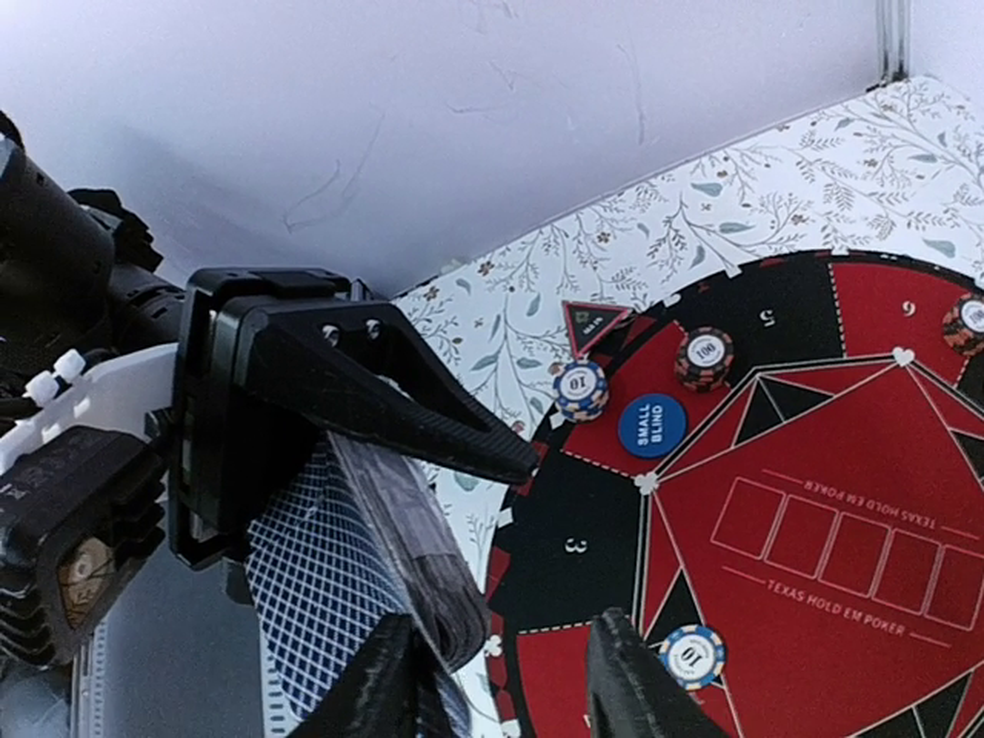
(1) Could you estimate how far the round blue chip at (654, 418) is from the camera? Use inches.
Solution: I'd estimate 14.0 in.
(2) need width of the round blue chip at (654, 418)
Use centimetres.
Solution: The round blue chip at (654, 418): about 4.8 cm.
